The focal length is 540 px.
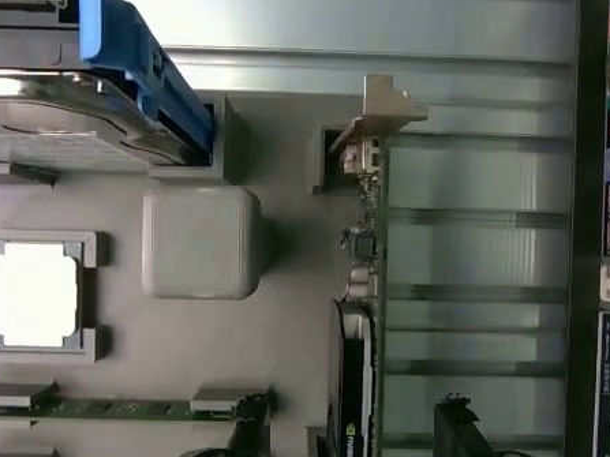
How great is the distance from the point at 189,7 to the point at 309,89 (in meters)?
0.076

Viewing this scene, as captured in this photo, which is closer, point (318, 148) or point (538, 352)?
point (318, 148)

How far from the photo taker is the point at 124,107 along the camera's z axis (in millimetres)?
152

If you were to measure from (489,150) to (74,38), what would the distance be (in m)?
0.213

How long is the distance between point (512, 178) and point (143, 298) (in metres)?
0.201

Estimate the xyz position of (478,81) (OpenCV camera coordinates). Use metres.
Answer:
(0.090, -0.077, 0.281)

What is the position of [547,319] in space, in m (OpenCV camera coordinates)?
(0.128, 0.048, 0.277)

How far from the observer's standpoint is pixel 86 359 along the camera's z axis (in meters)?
0.265

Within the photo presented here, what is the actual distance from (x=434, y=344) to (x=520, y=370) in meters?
0.048

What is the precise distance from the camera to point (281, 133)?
0.917ft

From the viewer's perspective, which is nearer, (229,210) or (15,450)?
(229,210)

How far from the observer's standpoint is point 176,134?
7.91 inches

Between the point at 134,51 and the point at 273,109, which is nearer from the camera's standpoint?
the point at 134,51

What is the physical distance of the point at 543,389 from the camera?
27.6 centimetres

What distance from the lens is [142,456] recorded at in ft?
0.897

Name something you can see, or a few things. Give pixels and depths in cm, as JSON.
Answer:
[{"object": "tray", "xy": [202, 375], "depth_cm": 27.5}, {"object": "table", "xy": [474, 253], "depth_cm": 27.9}]

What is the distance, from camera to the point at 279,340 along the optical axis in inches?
10.85

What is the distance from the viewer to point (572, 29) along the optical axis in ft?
0.917
